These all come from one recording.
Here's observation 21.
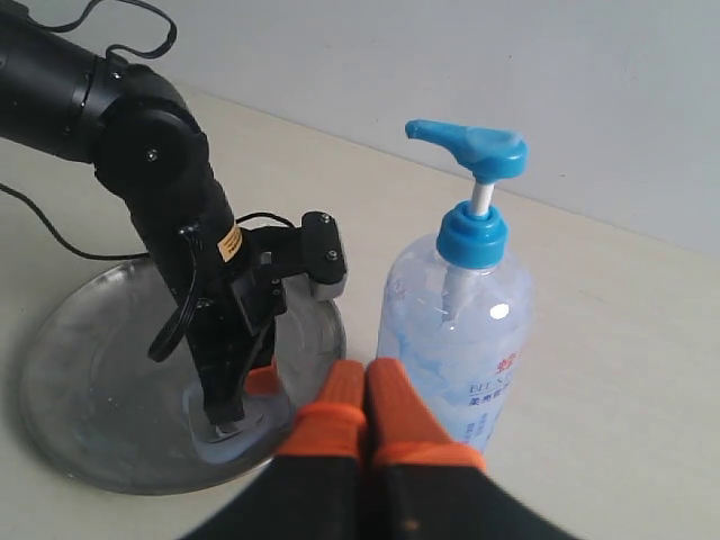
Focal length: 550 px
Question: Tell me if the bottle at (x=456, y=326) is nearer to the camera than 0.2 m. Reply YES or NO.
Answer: NO

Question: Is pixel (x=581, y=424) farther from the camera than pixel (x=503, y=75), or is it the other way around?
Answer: pixel (x=503, y=75)

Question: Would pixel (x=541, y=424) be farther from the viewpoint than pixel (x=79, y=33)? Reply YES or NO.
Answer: NO

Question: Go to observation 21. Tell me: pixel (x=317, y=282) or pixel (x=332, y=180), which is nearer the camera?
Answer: pixel (x=317, y=282)

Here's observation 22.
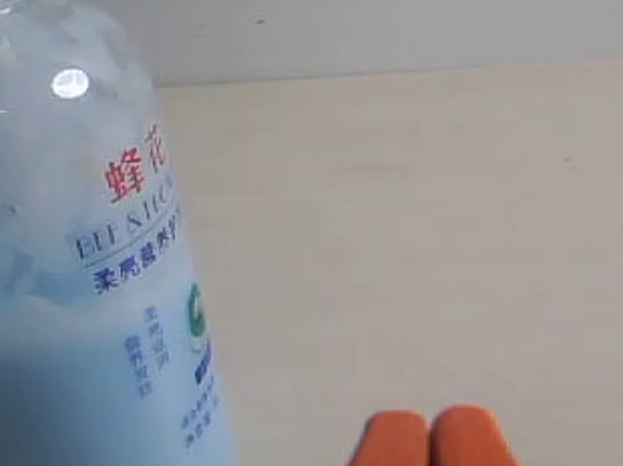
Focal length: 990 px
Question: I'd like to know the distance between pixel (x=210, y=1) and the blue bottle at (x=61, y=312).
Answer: 0.42 m

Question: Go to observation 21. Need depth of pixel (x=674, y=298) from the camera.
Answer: 0.57 m

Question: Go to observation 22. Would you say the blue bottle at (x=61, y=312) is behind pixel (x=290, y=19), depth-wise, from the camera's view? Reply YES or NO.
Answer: NO

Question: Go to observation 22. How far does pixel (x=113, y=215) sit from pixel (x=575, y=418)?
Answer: 0.20 m

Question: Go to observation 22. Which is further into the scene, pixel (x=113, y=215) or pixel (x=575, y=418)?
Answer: pixel (x=575, y=418)

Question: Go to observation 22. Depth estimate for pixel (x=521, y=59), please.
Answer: 0.68 m

